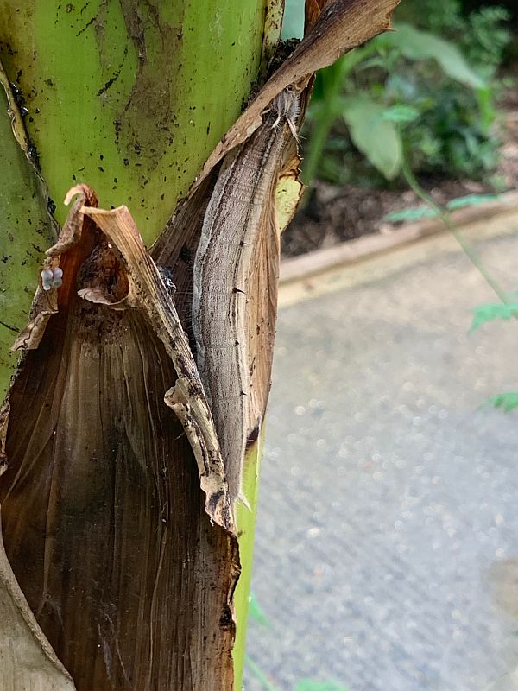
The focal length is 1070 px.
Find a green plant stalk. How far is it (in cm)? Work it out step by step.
Location: (451, 228)
Endpoints: (401, 152), (507, 302)
Size in pixels = sqrt((507 - 401)^2 + (302 - 152)^2) = 184 px
Actual size ≈ 11.9 cm
Depth = focal length * actual size / size in pixels = 1070 * 11.9 / 184 = 69.2 cm
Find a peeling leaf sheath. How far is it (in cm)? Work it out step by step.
Location: (158, 320)
Endpoints: (67, 195), (233, 529)
Size in pixels = sqrt((233 - 67)^2 + (529 - 195)^2) = 373 px
Actual size ≈ 11.5 cm
Depth = focal length * actual size / size in pixels = 1070 * 11.5 / 373 = 33.0 cm
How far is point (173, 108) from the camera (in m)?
0.34
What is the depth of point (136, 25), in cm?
32.9
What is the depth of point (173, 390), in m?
0.33
